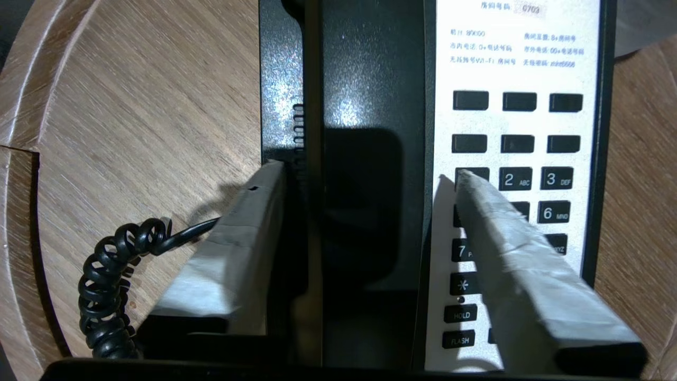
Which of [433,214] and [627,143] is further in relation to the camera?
[627,143]

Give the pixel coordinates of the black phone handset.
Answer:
(369, 106)

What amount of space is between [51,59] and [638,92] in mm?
316

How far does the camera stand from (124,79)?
0.167 m

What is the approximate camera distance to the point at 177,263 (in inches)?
6.84

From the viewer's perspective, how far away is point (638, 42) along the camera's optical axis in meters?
0.163

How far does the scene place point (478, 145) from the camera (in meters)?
0.134

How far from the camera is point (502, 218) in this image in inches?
4.13

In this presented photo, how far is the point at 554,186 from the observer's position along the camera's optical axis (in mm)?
141

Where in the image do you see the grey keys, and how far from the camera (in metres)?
(529, 180), 0.139 metres

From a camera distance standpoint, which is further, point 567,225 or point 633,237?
point 633,237

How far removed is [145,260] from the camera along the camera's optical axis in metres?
0.171

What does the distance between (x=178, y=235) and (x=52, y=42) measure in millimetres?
109

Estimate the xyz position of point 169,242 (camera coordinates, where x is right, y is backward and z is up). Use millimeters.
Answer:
(-84, -167, -23)

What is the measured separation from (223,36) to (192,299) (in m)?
0.143

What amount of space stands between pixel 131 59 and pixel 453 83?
0.152 meters

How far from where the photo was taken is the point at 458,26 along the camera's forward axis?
0.125 m

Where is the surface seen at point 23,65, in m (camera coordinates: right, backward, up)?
(-0.148, -0.158, 0.060)
